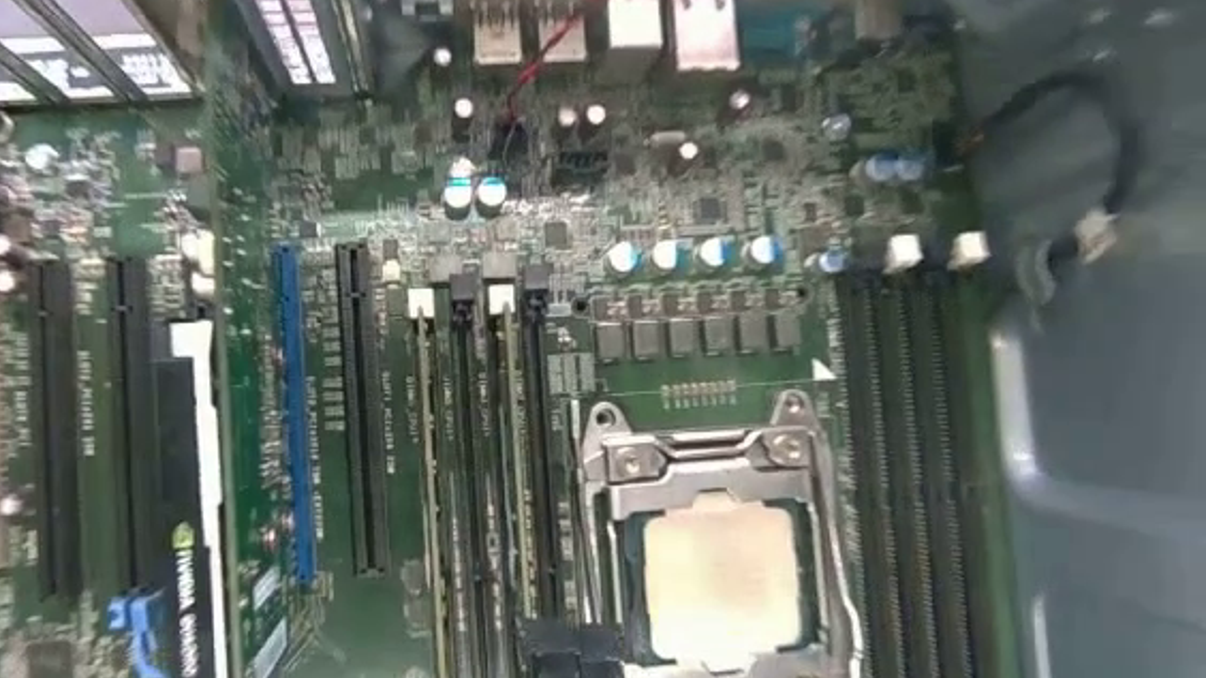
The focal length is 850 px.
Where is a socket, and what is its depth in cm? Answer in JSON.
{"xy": [719, 569], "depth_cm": 23.5}
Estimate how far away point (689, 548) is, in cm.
23.5
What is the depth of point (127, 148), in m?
0.236
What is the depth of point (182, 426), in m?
0.165
